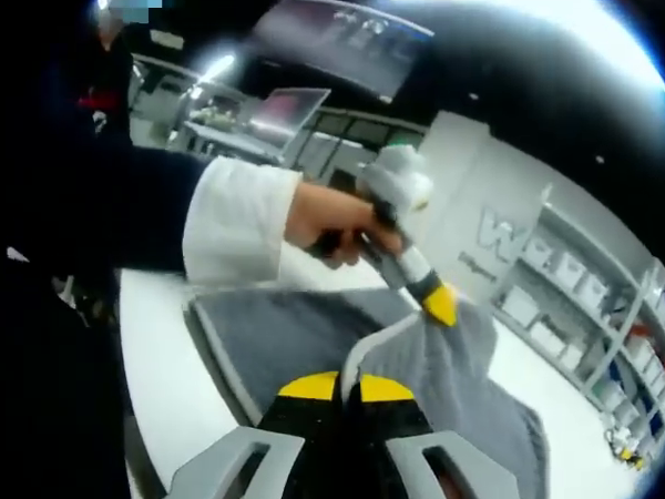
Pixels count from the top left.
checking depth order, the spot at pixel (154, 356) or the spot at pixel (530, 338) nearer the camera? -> the spot at pixel (154, 356)
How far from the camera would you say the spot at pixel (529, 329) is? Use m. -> 1.63 metres
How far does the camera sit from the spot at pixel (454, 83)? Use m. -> 2.05 metres
